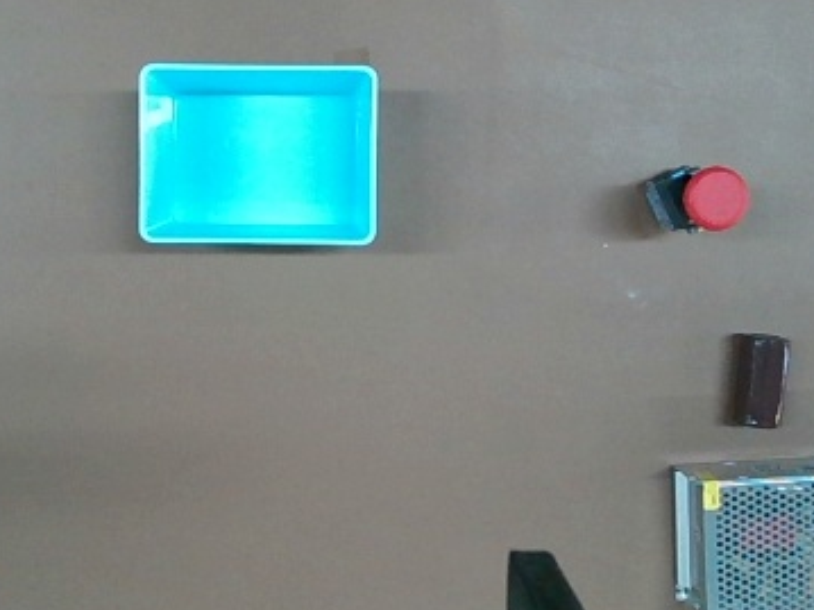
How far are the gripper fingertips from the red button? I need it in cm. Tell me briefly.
About 45 cm from the red button.
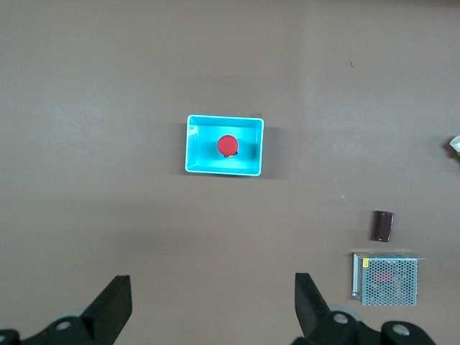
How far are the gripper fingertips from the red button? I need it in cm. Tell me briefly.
About 37 cm from the red button.
